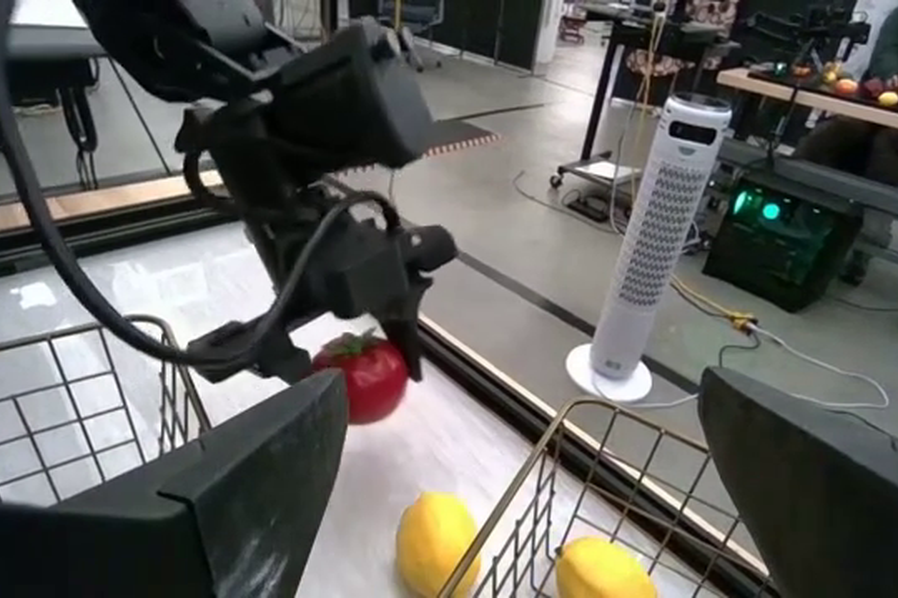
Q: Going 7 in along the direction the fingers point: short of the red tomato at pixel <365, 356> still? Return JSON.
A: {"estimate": true}
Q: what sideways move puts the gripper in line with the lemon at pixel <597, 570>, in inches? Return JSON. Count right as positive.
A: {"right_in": 2.3}
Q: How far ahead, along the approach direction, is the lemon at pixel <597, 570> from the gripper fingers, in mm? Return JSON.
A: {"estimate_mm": 133}
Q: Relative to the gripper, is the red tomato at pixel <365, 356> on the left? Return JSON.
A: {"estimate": true}
